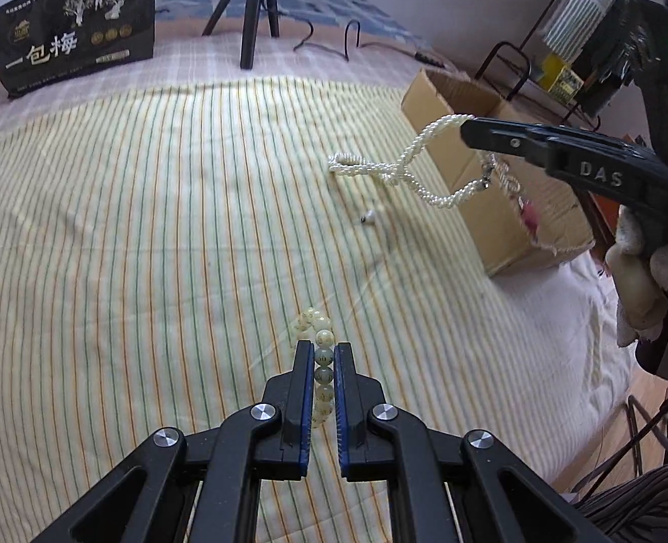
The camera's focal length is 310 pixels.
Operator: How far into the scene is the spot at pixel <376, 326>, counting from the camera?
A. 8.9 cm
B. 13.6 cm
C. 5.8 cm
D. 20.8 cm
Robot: D.
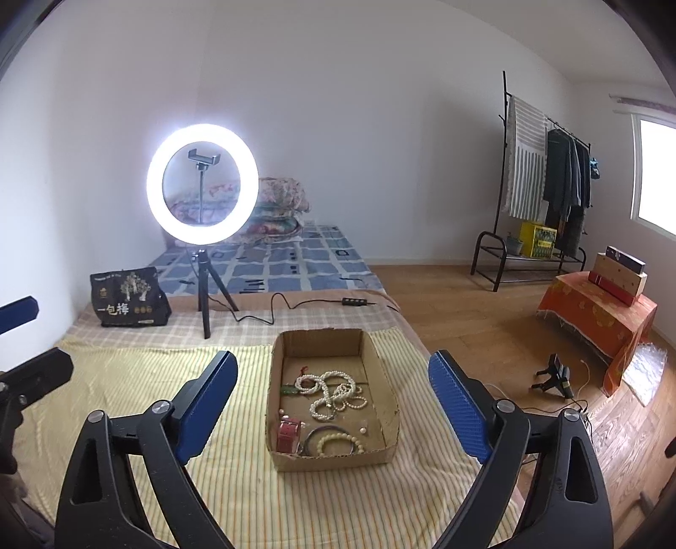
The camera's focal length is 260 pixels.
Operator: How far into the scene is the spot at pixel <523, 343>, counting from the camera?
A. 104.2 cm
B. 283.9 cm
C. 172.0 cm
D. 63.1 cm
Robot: A.
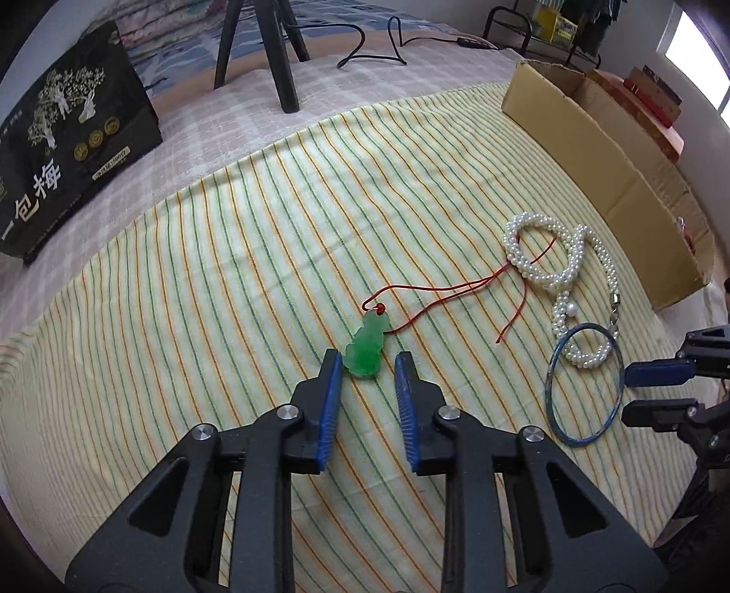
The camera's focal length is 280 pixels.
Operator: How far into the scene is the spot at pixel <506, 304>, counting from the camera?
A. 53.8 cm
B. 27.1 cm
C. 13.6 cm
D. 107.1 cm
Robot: C.
